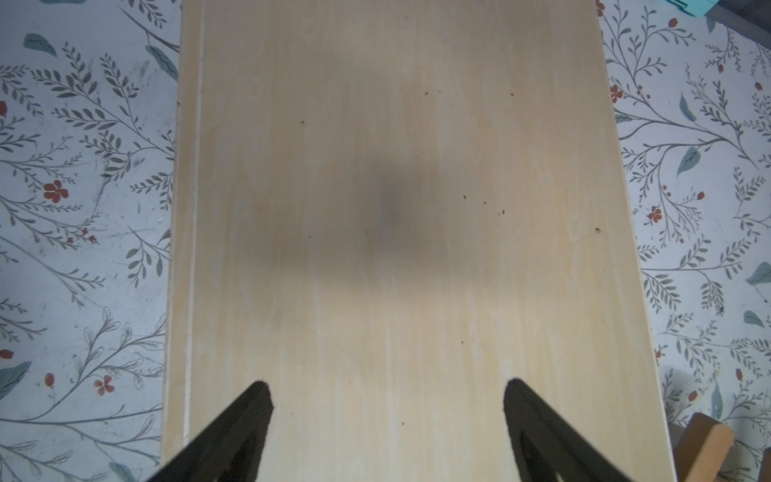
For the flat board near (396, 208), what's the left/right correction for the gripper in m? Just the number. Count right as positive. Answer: +0.007
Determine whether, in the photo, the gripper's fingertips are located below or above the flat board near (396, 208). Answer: below
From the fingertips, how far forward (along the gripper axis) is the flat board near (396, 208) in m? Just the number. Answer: 0.097
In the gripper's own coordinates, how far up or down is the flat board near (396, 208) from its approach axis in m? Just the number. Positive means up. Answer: +0.028
